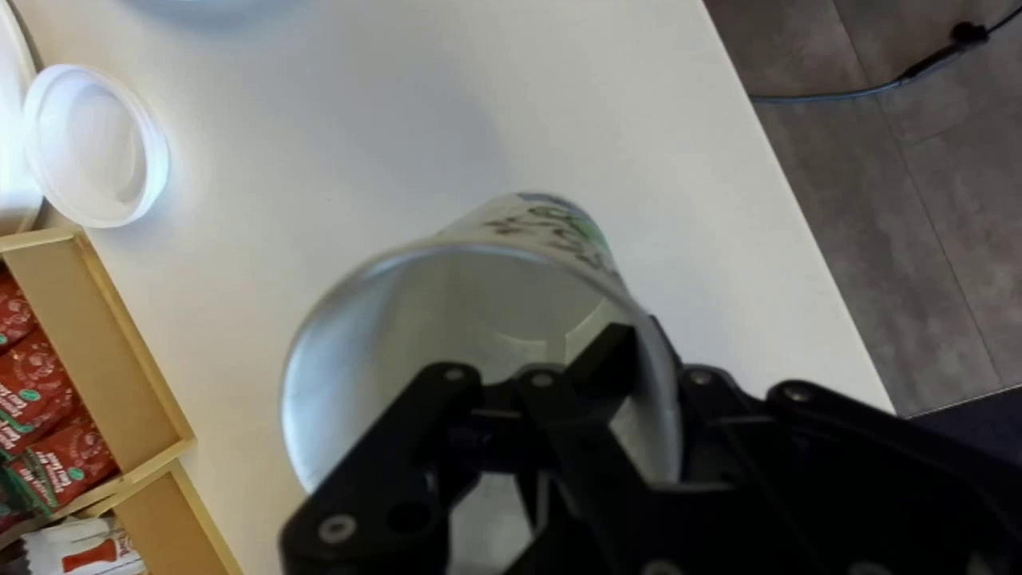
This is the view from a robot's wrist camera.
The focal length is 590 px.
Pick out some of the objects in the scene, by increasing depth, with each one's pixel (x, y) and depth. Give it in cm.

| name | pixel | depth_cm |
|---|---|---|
| red snack packet | [14, 439] | 33.5 |
| red snack packet | [33, 375] | 34.1 |
| red snack packet | [17, 320] | 34.3 |
| red snack packet | [69, 461] | 34.8 |
| white plate | [21, 197] | 36.1 |
| wooden box | [73, 298] | 36.5 |

